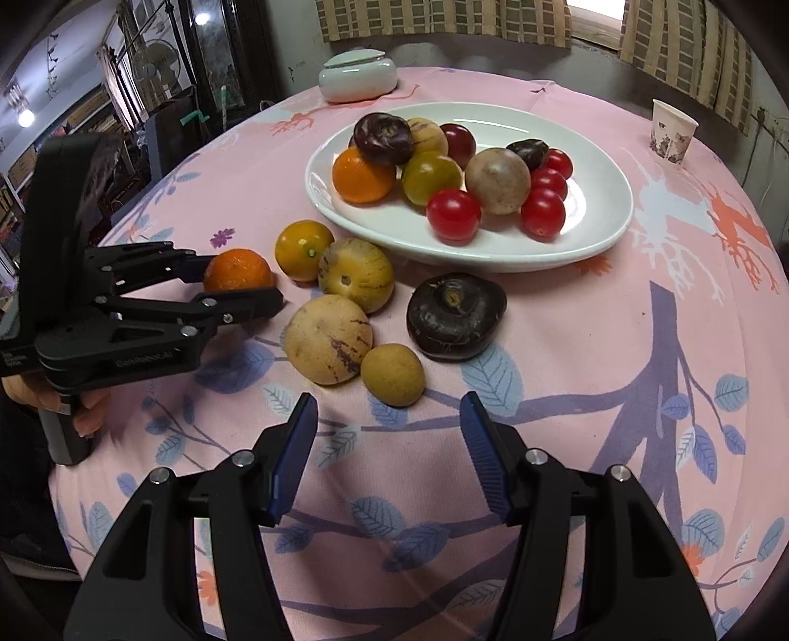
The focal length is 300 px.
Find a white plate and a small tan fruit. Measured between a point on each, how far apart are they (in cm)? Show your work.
White plate: at (597, 207), depth ~ 17.7 cm
Small tan fruit: at (392, 375), depth ~ 12.2 cm
Difference in the image plane ~ 18.8 cm
Depth difference = 17.7 - 12.2 = 5.5 cm
Distance = sqrt(difference in the image plane**2 + depth difference**2) = sqrt(18.8**2 + 5.5**2) = 19.6 cm
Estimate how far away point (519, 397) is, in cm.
12.9
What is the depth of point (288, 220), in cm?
22.8
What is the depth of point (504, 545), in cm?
9.3
